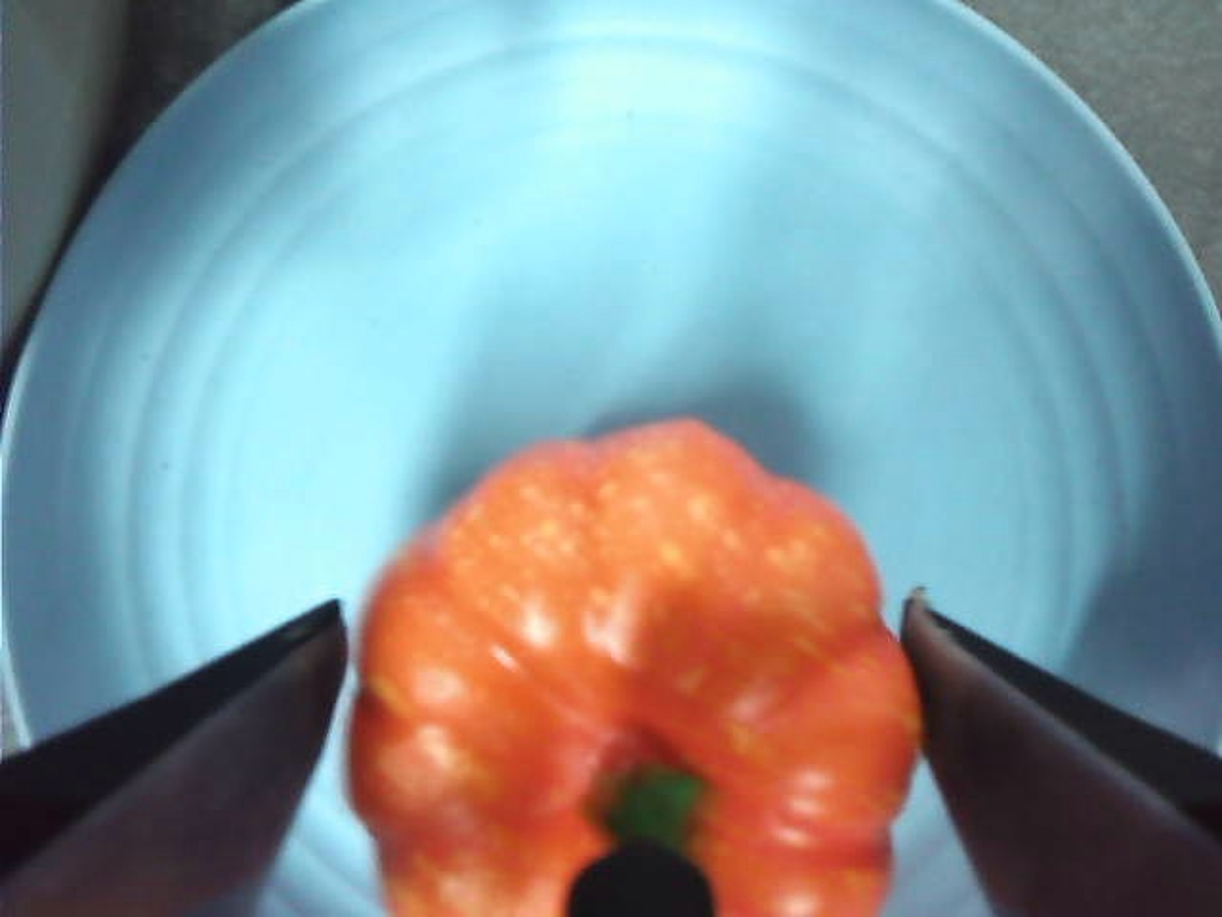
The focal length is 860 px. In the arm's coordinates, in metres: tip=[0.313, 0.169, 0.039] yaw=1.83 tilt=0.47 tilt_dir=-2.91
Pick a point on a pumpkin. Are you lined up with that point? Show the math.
Pumpkin: pixel (642, 574)
Going straight down, the gripper lands at: (625, 622)
Gap right in the image: about 0.002 m
Gap up in the image: about 0.008 m
Image right, in the arm's axes = (cos(yaw), sin(yaw)) = (cos(1.83), sin(1.83)) = (-0.256, 0.967)
Image up, in the arm's axes = (-sin(yaw), cos(yaw)) = (-0.967, -0.256)
Move = gap right * image right + gap up * image up = 0.002 * (-0.256, 0.967) + 0.008 * (-0.967, -0.256) = (-0.008, 0.000) m
Goal = tip + move = (0.313, 0.169) + (-0.008, 0.000) = (0.305, 0.169) m
Length of the move = sqrt((-0.008)^2 + 0.000^2) = 0.008 m
Lined up (within 0.02 m)? 0.008 < 0.02, so yes
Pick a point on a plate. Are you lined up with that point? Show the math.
Plate: pixel (571, 232)
Going straight down, the gripper lands at: (625, 622)
Gap right in the image: about -0.010 m
Gap up in the image: about 0.071 m
Image right, in the arm's axes = (cos(yaw), sin(yaw)) = (cos(1.83), sin(1.83)) = (-0.256, 0.967)
Image up, in the arm's axes = (-sin(yaw), cos(yaw)) = (-0.967, -0.256)
Move = gap right * image right + gap up * image up = -0.010 * (-0.256, 0.967) + 0.071 * (-0.967, -0.256) = (-0.066, -0.028) m
Goal = tip + move = (0.313, 0.169) + (-0.066, -0.028) = (0.247, 0.141) m
Length of the move = sqrt((-0.066)^2 + (-0.028)^2) = 0.072 m
Lined up (within 0.02 m)? 0.072 >= 0.02, so no
